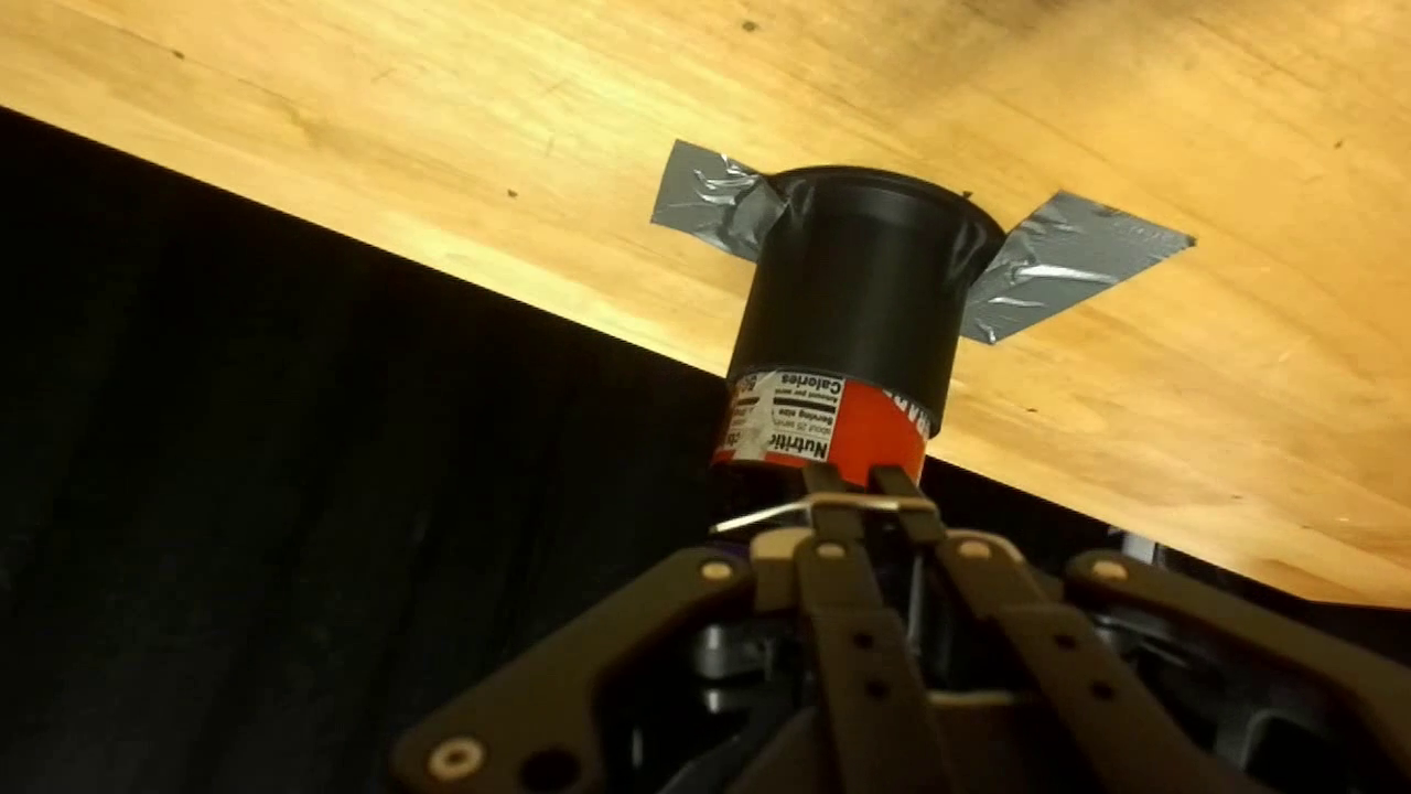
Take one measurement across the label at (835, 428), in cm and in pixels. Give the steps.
Physical size ≈ 6.7 cm
Opposite edges: (730, 411), (925, 444)
Size in pixels = √((925 − 730)² + (444 − 411)²) = 198 px
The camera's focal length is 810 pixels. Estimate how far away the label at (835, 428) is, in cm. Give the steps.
Depth = focal length × physical size ÷ size in pixels = 810 × 6.7 ÷ 198 = 27.4 cm
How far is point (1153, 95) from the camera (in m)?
0.20
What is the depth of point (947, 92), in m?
0.22
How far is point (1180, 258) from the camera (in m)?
0.27
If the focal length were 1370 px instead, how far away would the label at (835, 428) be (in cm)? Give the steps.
Depth = focal length × physical size ÷ size in pixels = 1370 × 6.7 ÷ 198 = 46.4 cm
